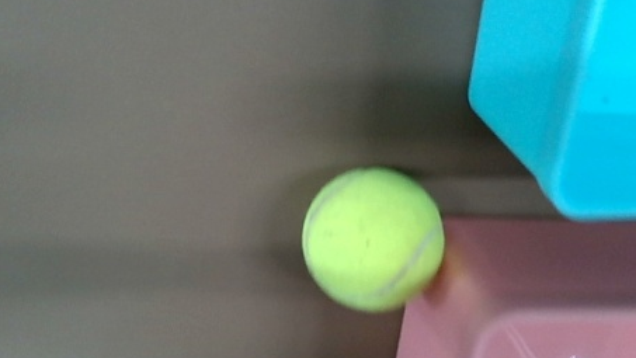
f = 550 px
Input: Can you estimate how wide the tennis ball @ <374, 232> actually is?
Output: I'd say 67 mm.
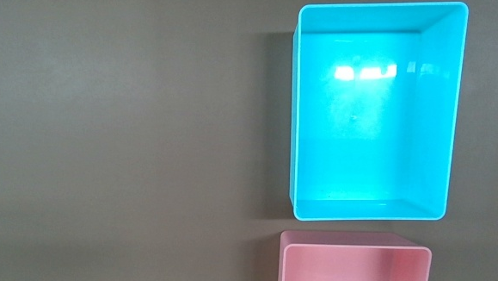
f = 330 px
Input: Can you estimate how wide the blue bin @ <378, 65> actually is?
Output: I'd say 247 mm.
